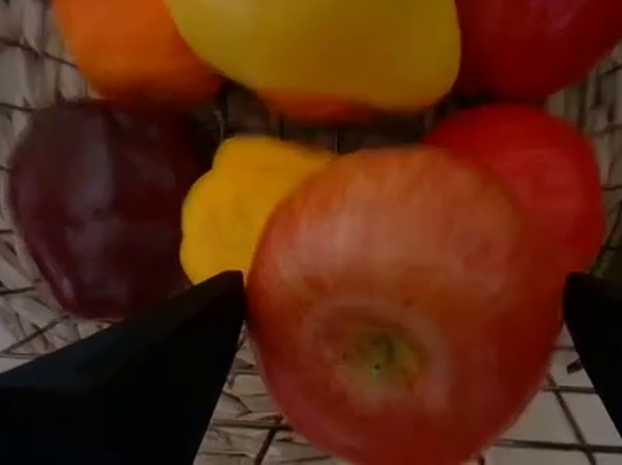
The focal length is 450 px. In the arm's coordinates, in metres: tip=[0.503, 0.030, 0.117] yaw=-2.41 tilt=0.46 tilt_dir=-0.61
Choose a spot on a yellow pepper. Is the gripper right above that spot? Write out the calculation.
Yellow pepper: pixel (262, 164)
Spot straight below the gripper: (413, 296)
Offset right in the image ≈ -0.053 m
Offset up in the image ≈ 0.042 m
Image right, in the arm's axes = (cos(yaw), sin(yaw)) = (cos(-2.41), sin(-2.41)) = (-0.744, -0.668)
Image up, in the arm's axes = (-sin(yaw), cos(yaw)) = (0.668, -0.744)
Move = offset right * image right + offset up * image up = -0.053 * (-0.744, -0.668) + 0.042 * (0.668, -0.744) = (0.067, 0.004) m
New position = tip + move = (0.503, 0.030) + (0.067, 0.004) = (0.570, 0.034) m
Length of the move = sqrt(0.067^2 + 0.004^2) = 0.067 m
Lined up (within 0.02 m)? 0.067 >= 0.02, so no
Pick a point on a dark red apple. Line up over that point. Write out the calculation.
Dark red apple: pixel (106, 165)
Spot straight below the gripper: (413, 296)
Offset right in the image ≈ -0.107 m
Offset up in the image ≈ 0.042 m
Image right, in the arm's axes = (cos(yaw), sin(yaw)) = (cos(-2.41), sin(-2.41)) = (-0.744, -0.668)
Image up, in the arm's axes = (-sin(yaw), cos(yaw)) = (0.668, -0.744)
Move = offset right * image right + offset up * image up = -0.107 * (-0.744, -0.668) + 0.042 * (0.668, -0.744) = (0.108, 0.040) m
New position = tip + move = (0.503, 0.030) + (0.108, 0.040) = (0.611, 0.070) m
Length of the move = sqrt(0.108^2 + 0.040^2) = 0.115 m
Lined up already (within 0.02 m)? 0.115 >= 0.02, so no
